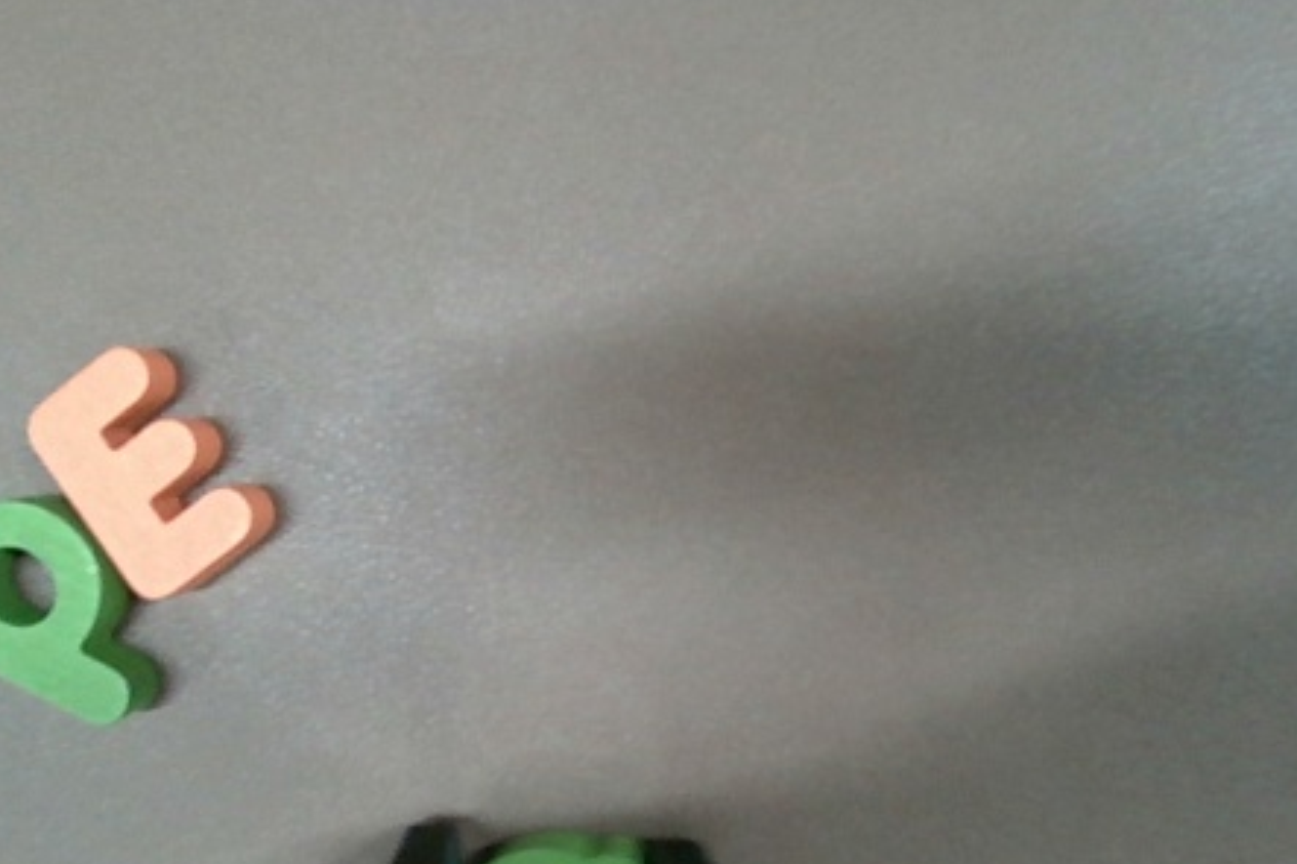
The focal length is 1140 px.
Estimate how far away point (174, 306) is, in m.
0.16
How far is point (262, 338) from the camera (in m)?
0.16
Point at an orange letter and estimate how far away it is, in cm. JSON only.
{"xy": [124, 470], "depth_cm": 15.2}
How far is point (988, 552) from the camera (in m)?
0.15
